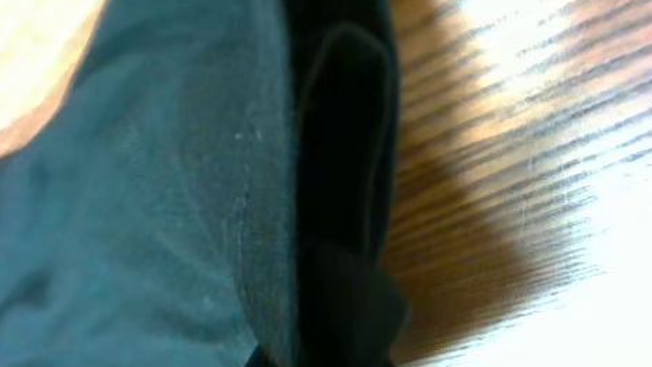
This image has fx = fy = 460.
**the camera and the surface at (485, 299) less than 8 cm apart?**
no

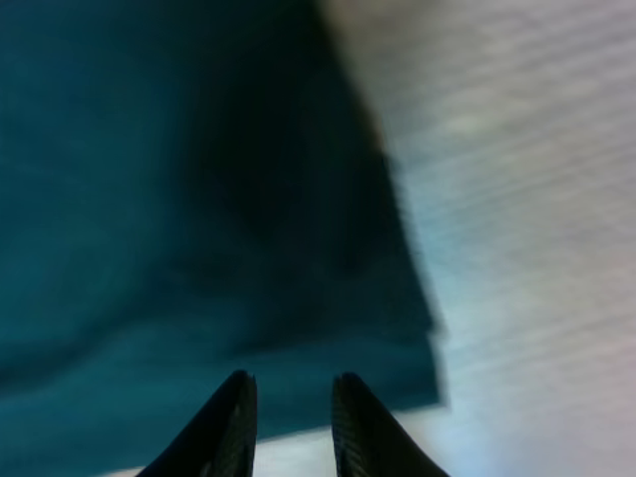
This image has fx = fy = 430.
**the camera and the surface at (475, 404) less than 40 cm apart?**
yes

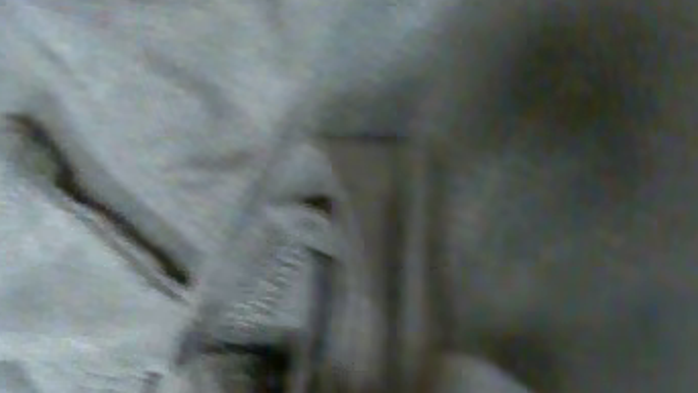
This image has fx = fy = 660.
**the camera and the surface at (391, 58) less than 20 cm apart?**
yes

